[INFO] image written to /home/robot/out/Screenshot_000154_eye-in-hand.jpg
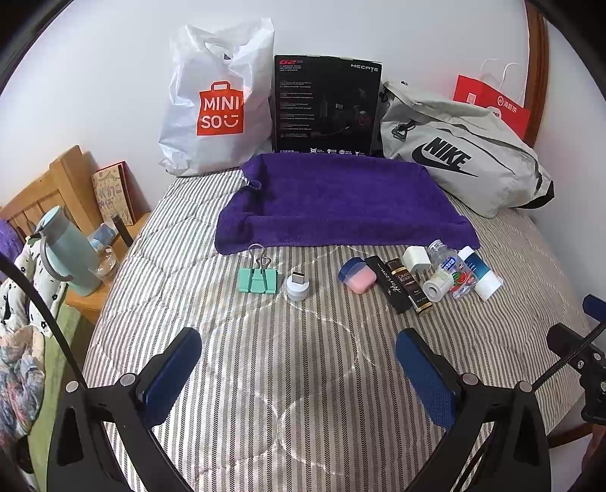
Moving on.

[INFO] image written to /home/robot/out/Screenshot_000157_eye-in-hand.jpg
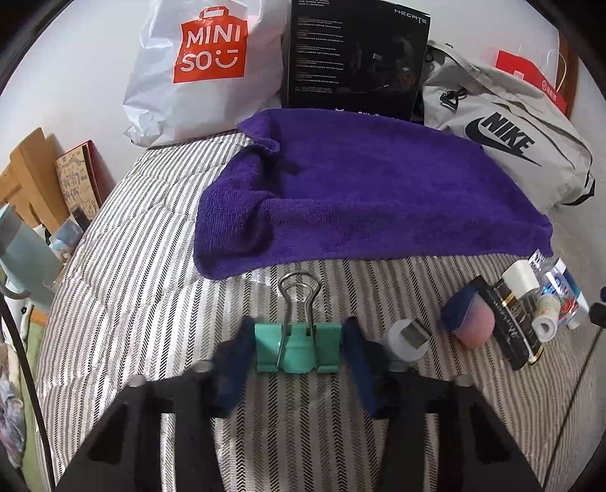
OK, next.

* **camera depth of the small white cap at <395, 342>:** 0.10 meters
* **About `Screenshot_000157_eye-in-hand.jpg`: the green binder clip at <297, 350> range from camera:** 0.11 meters
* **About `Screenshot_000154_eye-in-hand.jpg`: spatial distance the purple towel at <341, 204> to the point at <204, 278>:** 0.23 meters
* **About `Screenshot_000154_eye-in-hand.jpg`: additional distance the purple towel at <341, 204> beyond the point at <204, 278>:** 0.09 meters
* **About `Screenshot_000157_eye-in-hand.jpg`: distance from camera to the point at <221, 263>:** 0.13 meters
